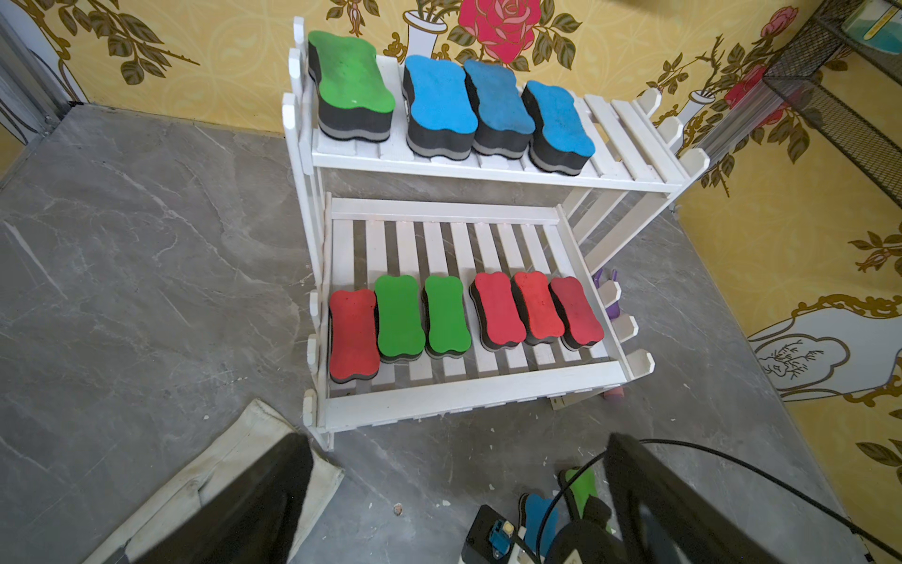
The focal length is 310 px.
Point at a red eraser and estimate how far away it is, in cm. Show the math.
Position in the image: (352, 306)
Opposite edges: (350, 291), (355, 378)
Apparent size = sqrt((355 - 350)^2 + (378 - 291)^2) = 87 px
Physical size ≈ 6.7 cm
Distance = focal length * physical size / apparent size = 310 * 6.7 / 87 = 23.9 cm
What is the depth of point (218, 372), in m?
0.346
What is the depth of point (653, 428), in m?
0.446
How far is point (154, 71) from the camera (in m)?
0.468
